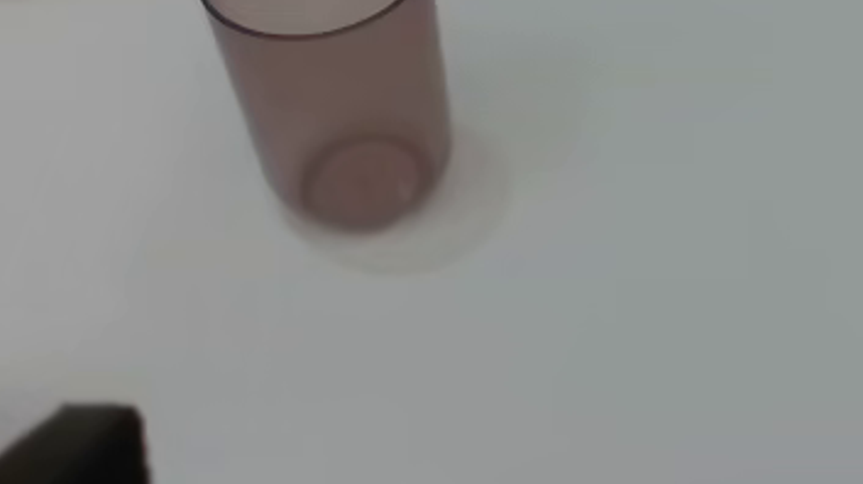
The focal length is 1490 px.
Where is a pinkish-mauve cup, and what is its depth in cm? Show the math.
Location: (328, 59)
Edges: (229, 74), (440, 49)
Apparent size = sqrt((440 - 229)^2 + (74 - 49)^2) = 212 px
Real size ≈ 6.3 cm
Depth = focal length * real size / apparent size = 1490 * 6.3 / 212 = 44.3 cm
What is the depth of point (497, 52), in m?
0.546
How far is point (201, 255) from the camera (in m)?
0.483
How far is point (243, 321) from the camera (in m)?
0.464
